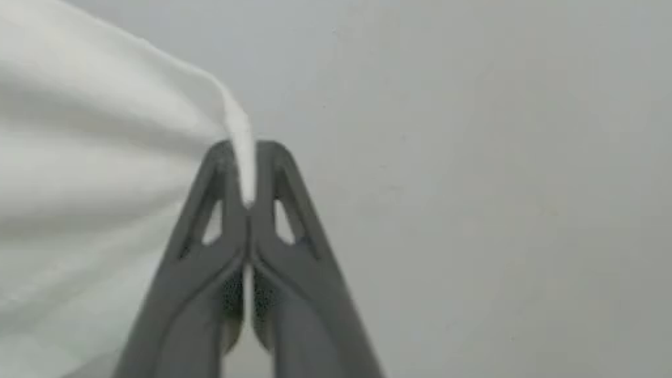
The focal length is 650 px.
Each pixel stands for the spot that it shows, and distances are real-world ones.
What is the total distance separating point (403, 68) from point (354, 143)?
2.64 inches

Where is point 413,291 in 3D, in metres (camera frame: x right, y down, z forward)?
(0.062, 0.081, 0.547)

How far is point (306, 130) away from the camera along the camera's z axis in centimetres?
48.9

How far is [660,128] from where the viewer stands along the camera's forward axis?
49.6 centimetres

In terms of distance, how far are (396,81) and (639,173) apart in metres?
0.196

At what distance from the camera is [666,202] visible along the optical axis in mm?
520

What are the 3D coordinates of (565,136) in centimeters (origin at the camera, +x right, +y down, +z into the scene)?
(16.8, -4.1, 49.7)

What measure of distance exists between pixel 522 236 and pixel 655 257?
0.344 feet

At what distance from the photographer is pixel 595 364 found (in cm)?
57.7

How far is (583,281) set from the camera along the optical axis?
54.6 centimetres

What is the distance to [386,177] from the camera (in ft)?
1.662

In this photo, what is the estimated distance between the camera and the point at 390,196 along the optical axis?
0.513m

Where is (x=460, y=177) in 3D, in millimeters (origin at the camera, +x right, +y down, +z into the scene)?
(94, -11, 508)

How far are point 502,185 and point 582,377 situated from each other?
0.193m

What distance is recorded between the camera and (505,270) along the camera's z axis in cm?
54.0

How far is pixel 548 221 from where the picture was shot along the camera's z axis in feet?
1.721
